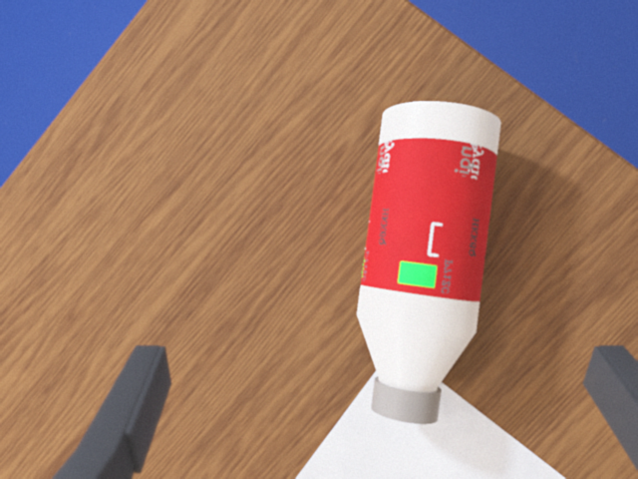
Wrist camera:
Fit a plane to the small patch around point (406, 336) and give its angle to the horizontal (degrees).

27

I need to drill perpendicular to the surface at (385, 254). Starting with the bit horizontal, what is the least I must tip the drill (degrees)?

56

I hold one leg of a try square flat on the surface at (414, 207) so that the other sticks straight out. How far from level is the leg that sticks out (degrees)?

79

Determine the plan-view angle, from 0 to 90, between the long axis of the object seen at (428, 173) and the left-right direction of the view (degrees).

82

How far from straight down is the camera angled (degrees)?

14

